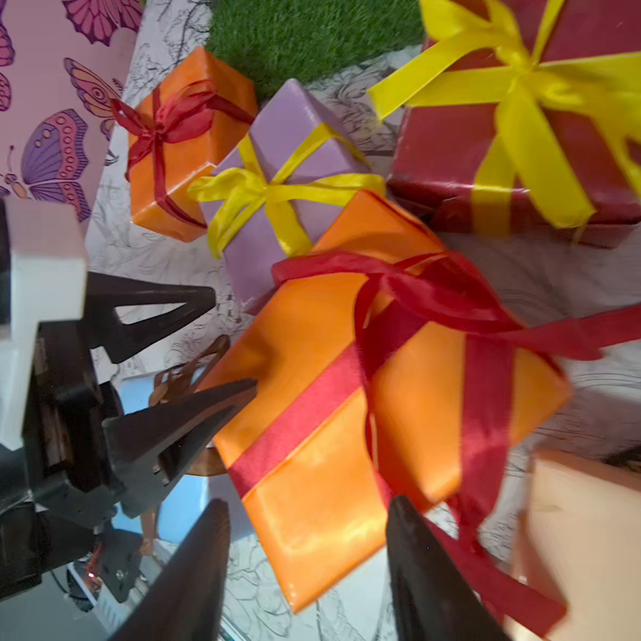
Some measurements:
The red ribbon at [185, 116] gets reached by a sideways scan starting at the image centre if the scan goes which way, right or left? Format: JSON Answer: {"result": "left"}
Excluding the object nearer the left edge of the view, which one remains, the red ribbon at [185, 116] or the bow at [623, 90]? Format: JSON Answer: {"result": "the bow"}
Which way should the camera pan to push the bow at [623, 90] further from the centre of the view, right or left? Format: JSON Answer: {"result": "left"}
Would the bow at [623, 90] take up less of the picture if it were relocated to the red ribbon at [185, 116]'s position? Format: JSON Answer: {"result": "yes"}
